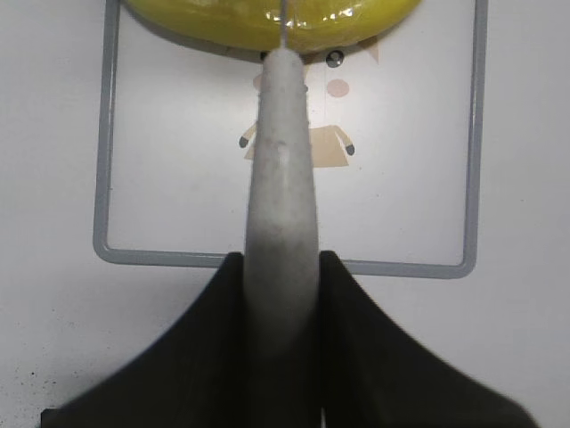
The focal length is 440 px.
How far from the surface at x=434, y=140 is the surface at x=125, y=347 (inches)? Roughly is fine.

roughly 9 inches

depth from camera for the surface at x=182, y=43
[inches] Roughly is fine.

roughly 10 inches

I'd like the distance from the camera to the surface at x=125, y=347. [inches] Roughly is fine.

roughly 10 inches

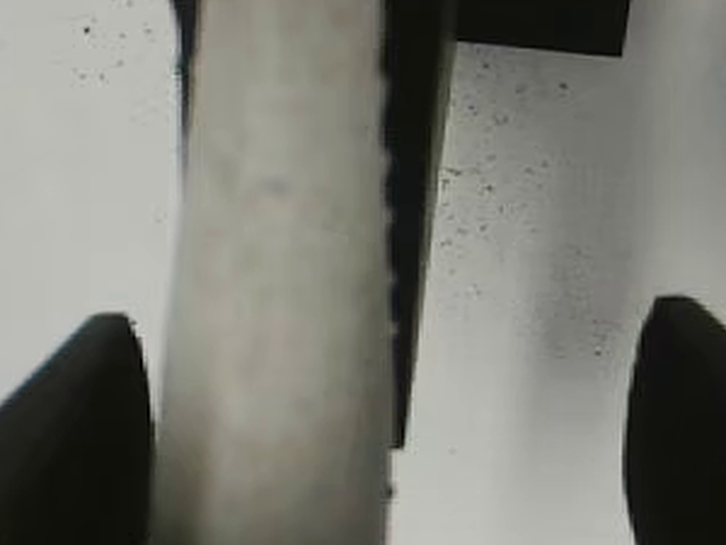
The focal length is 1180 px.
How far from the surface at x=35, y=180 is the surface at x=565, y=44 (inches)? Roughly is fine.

roughly 4 inches

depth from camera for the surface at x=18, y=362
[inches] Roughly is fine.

roughly 10 inches

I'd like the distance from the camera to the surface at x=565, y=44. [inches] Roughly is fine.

roughly 8 inches

